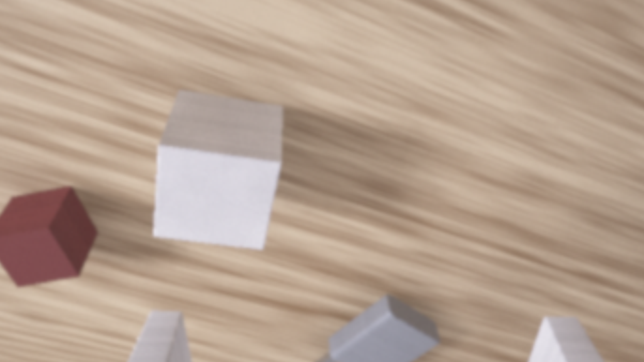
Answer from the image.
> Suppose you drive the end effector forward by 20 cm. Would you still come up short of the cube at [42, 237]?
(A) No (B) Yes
A
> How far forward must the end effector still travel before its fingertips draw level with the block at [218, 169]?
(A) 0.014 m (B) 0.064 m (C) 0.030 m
B
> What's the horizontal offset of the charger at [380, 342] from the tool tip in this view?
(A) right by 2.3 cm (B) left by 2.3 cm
A
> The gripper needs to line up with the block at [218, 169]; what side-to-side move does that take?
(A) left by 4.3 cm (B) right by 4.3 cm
A
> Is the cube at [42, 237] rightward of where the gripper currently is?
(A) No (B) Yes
A
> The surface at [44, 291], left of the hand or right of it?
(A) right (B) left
B
